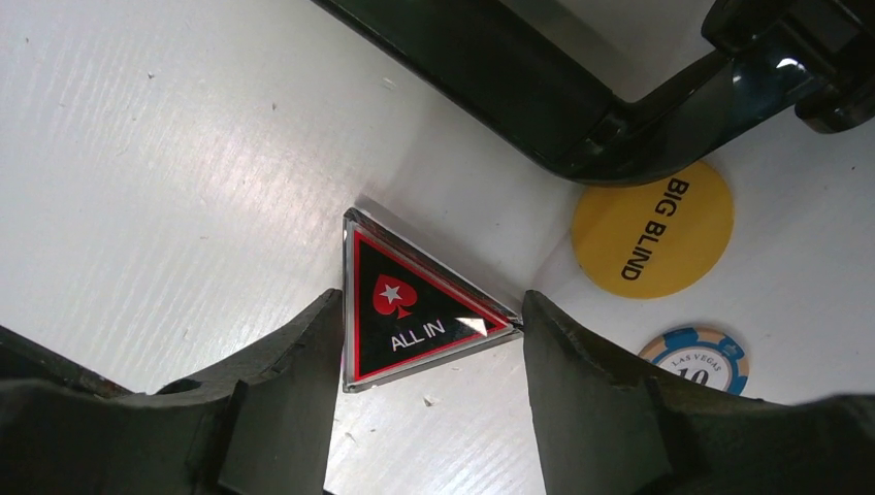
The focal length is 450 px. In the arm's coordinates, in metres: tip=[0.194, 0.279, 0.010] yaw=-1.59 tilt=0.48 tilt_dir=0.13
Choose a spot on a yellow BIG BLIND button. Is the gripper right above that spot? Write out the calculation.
Yellow BIG BLIND button: pixel (651, 231)
Going straight down, the gripper lands at: (436, 298)
Error right in the picture ≈ 0.067 m
Error up in the picture ≈ 0.025 m
Picture right, in the arm's axes = (cos(yaw), sin(yaw)) = (cos(-1.59), sin(-1.59)) = (-0.019, -1.000)
Picture up, in the arm's axes = (-sin(yaw), cos(yaw)) = (1.000, -0.019)
Move = error right × picture right + error up × picture up = 0.067 × (-0.019, -1.000) + 0.025 × (1.000, -0.019) = (0.024, -0.067) m
Target = tip + move = (0.194, 0.279) + (0.024, -0.067) = (0.218, 0.212) m
Distance to move = √(0.024² + (-0.067)²) = 0.071 m
Lined up (within 0.02 m)? 0.071 ≥ 0.02, so no
